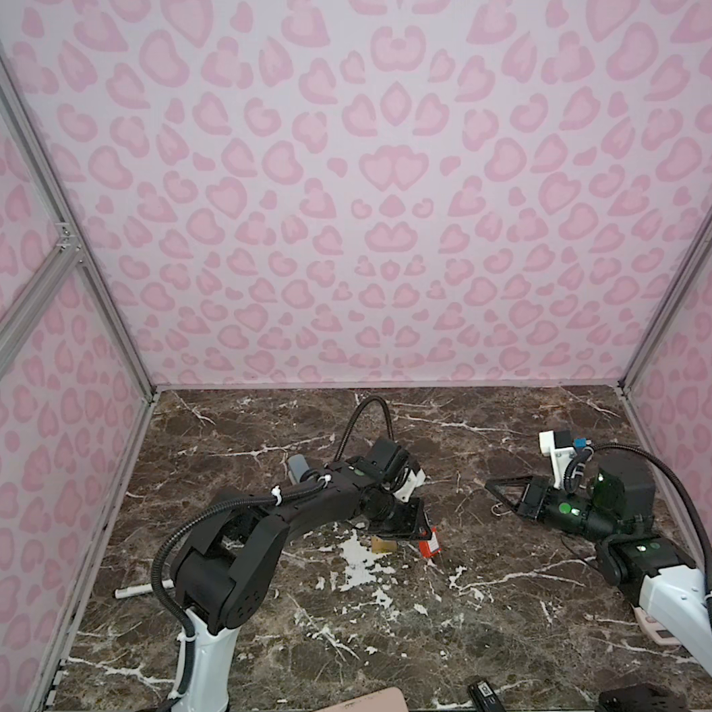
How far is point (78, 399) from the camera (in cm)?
100.2
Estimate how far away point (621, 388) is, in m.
1.259
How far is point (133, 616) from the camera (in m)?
0.879
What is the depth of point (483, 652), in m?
0.836
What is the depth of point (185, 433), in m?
1.150
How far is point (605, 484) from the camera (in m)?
0.632
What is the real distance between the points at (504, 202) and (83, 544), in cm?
105.3
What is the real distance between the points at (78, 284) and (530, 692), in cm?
109.8
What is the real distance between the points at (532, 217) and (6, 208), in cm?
90.0
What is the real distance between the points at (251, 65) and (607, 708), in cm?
105.9
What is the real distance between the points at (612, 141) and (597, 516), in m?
0.638
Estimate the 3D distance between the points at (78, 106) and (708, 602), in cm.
110.7
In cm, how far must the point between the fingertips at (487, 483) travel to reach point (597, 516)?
16.9
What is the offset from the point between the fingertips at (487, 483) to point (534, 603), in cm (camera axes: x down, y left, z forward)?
22.3, -10.9, 10.5
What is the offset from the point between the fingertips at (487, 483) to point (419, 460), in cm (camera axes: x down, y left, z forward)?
-1.7, 7.1, 30.1
